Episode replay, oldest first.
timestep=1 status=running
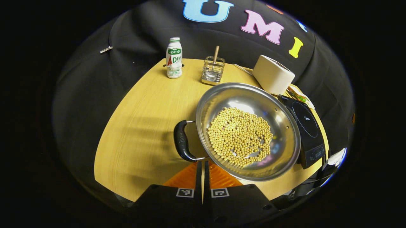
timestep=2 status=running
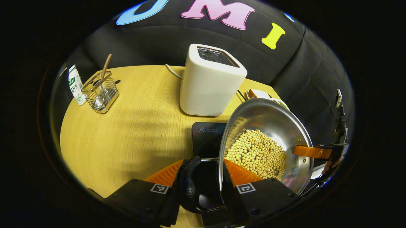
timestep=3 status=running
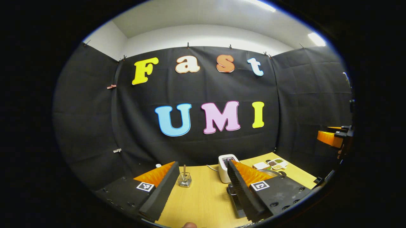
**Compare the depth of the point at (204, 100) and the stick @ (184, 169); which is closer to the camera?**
stick @ (184, 169)

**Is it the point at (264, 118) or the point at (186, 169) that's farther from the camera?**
point at (264, 118)

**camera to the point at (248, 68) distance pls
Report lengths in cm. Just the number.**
94.6

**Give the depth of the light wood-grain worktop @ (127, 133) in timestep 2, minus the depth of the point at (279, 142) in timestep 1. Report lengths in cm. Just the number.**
-3.8

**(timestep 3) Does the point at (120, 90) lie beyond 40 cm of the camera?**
yep

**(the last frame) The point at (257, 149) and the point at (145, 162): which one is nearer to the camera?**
point at (145, 162)

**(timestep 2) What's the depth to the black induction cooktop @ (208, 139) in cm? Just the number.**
18.8

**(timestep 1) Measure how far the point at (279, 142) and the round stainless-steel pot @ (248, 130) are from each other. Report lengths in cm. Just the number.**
11.5

